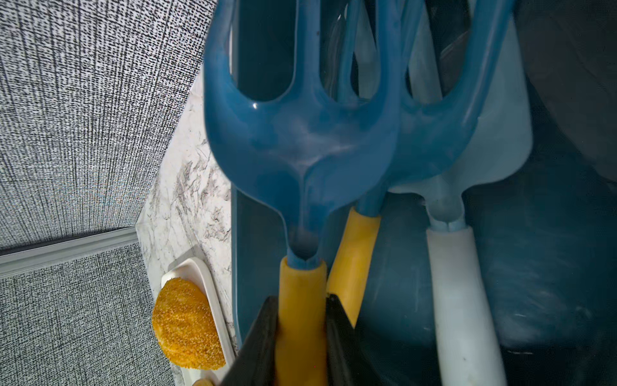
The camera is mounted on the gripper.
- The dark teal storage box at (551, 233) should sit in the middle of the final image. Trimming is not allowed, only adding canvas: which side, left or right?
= right
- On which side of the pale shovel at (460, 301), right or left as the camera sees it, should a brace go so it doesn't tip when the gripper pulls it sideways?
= left
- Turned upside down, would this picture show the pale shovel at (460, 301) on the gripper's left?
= yes
